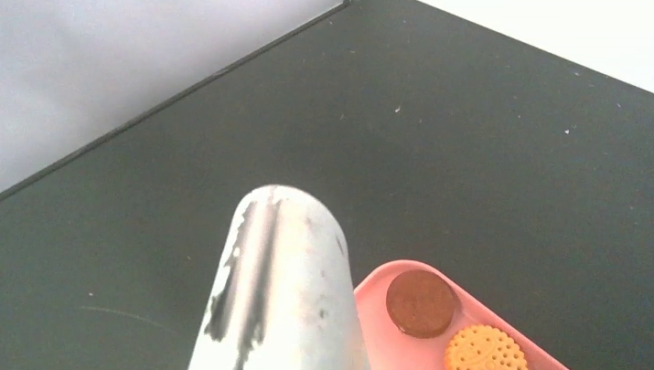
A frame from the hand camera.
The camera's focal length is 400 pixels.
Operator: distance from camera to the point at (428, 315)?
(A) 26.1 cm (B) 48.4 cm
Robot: (A) 26.1 cm
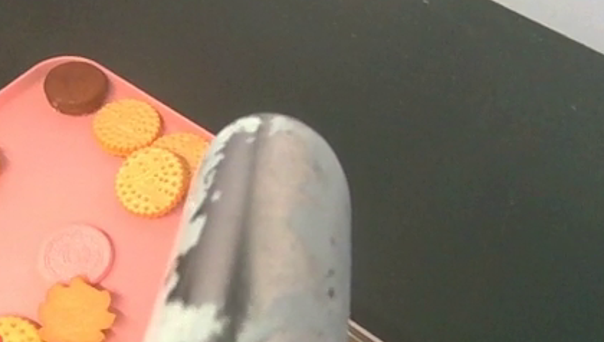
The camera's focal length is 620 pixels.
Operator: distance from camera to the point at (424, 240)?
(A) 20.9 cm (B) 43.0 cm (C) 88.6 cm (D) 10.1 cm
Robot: (B) 43.0 cm
